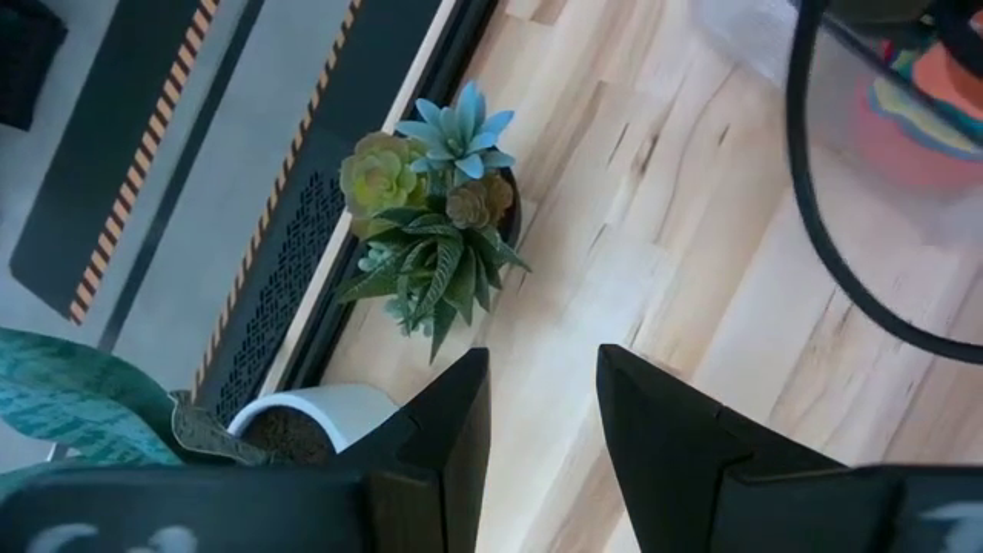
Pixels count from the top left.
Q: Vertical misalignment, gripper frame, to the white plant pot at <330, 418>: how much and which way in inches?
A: down 4.6
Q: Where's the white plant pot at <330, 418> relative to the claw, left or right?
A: left
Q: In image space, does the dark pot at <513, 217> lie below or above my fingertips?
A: above
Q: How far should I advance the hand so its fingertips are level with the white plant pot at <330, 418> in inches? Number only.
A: 5.7
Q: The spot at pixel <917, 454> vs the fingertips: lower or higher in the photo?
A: lower
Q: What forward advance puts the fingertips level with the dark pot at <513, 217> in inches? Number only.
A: 6.8
